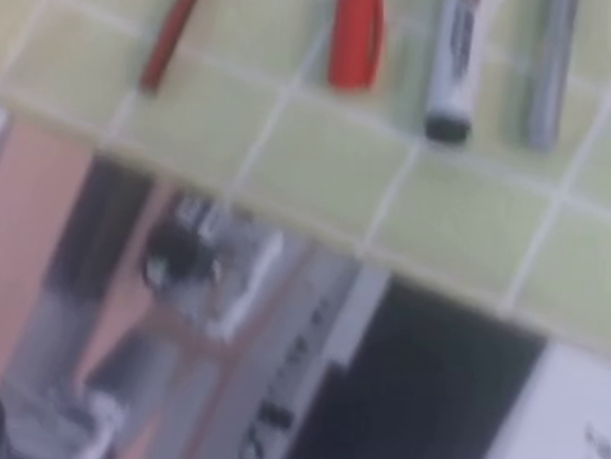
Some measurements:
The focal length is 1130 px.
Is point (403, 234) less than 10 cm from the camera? no
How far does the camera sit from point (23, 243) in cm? around 35.7 cm
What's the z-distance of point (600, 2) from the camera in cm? around 37.2 cm
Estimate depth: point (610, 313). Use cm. around 33.5 cm
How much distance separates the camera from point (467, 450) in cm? around 31.3 cm
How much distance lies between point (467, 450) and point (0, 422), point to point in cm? around 13.7 cm
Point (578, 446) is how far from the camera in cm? around 30.9 cm
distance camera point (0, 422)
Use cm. around 33.6 cm
